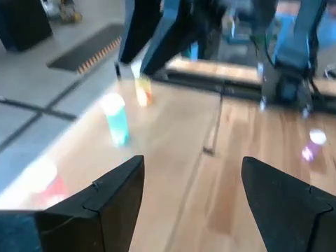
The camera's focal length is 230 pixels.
1. Given the gripper's current pointing direction, how far ahead of the fingertips is the green bottle near 116,120? Give it in cm.
approximately 16.9 cm
2. Relative to the gripper, how far over to the left or right is the green bottle near 116,120? Give it in cm.
left by 8.6 cm
